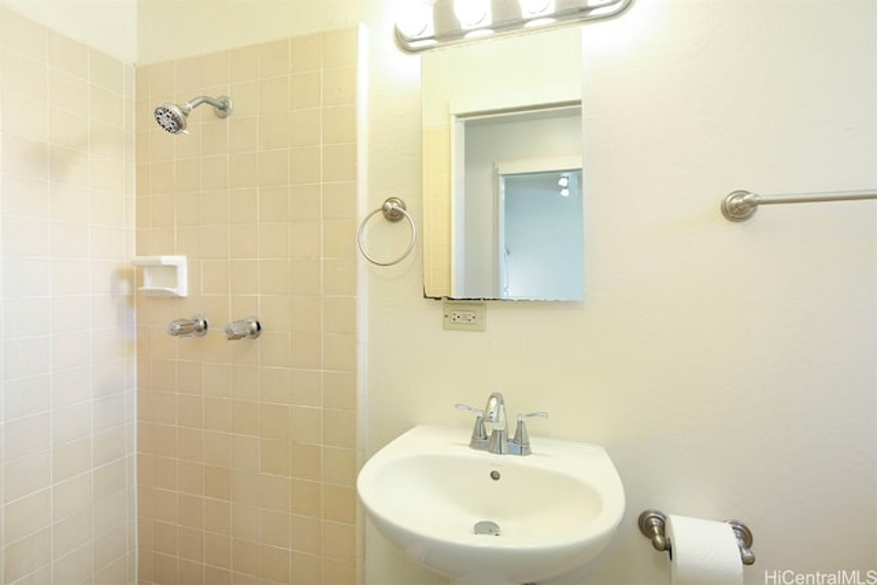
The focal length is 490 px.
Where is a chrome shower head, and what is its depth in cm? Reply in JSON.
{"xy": [181, 113], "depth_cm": 112.6}
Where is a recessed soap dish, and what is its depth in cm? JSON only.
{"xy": [163, 276], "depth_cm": 134.6}
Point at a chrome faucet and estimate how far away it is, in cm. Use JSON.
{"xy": [499, 428], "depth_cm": 104.1}
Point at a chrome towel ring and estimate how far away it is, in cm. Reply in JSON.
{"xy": [391, 215], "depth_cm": 119.3}
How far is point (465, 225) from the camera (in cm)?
115.4
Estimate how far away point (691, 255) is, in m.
1.039
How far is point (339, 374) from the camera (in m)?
1.227
